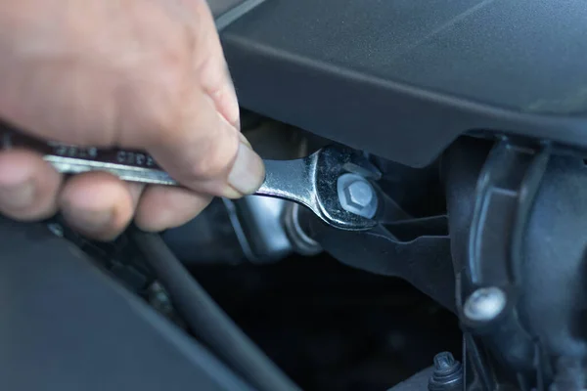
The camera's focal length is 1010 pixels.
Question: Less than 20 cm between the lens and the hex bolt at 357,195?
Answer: No.

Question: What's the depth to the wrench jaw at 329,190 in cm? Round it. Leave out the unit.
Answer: 30

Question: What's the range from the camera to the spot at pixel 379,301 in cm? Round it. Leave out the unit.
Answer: 35

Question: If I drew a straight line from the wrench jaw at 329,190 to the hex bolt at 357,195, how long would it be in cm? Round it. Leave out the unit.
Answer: 1

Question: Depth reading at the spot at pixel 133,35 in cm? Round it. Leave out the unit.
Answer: 23

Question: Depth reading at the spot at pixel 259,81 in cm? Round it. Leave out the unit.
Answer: 30

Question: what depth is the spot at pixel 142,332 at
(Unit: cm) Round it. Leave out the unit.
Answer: 25

